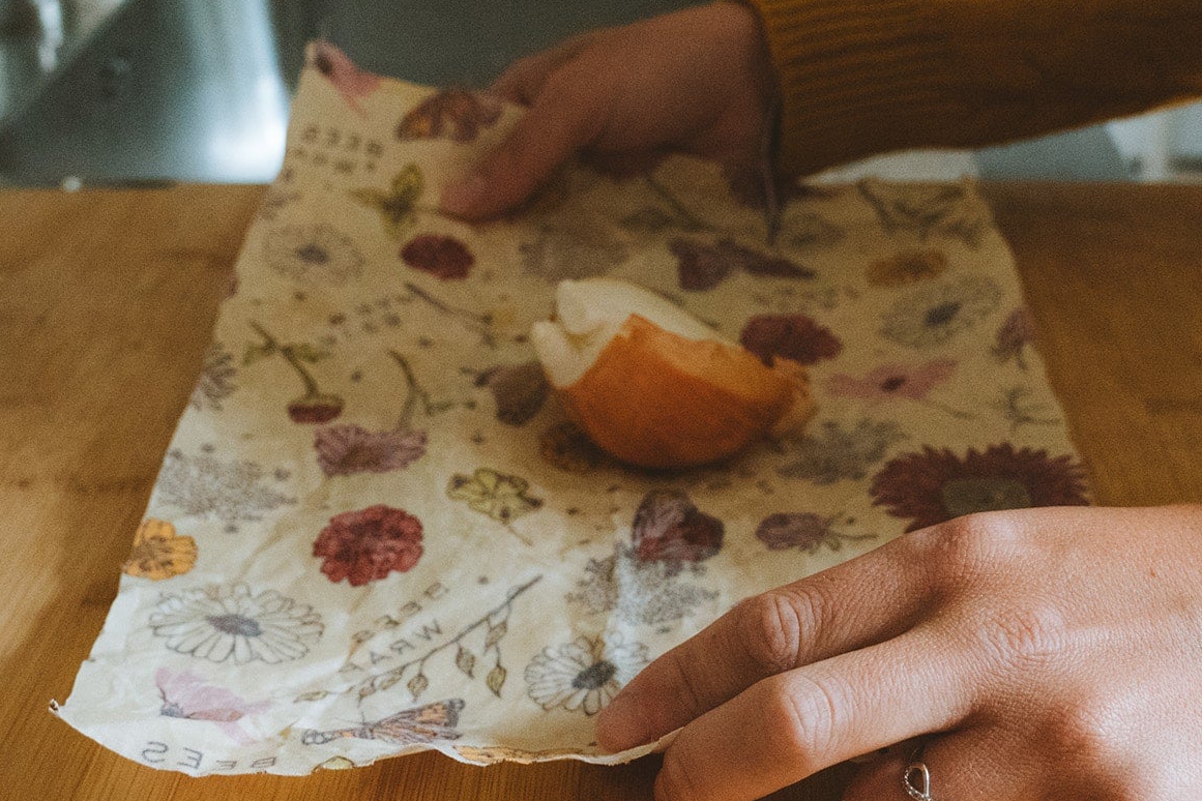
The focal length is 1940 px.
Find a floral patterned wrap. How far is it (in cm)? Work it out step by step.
Pixel: (471, 475)
Edges: (59, 708), (1017, 288)
Span in the image = sqrt((1017 - 59)^2 + (708 - 288)^2) = 1046 px
Actual span ≈ 28.4 cm
Depth = focal length * actual span / span in the image = 1940 * 28.4 / 1046 = 52.7 cm
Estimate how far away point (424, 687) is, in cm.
45.3
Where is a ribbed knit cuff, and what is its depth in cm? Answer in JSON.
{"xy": [851, 55], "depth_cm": 61.7}
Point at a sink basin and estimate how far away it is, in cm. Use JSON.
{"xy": [373, 5], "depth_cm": 102.9}
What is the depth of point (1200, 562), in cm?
41.3
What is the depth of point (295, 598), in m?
0.48
